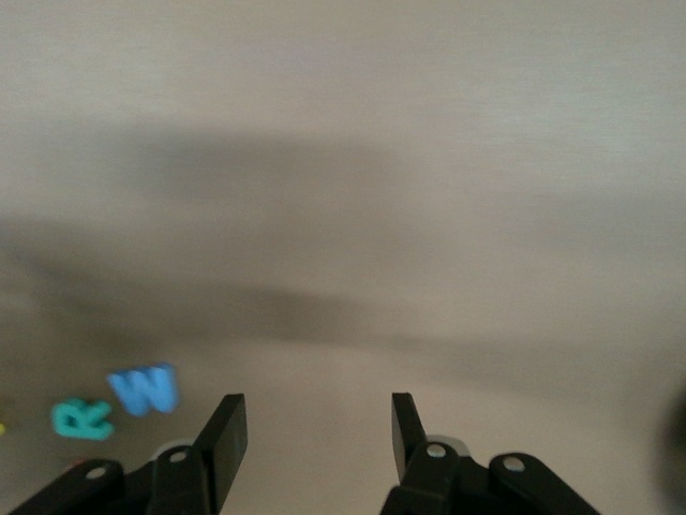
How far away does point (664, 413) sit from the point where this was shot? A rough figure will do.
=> 243mm
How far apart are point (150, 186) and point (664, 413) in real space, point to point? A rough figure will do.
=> 326mm
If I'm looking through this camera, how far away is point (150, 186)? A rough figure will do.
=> 231mm
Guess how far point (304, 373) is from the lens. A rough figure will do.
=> 256mm
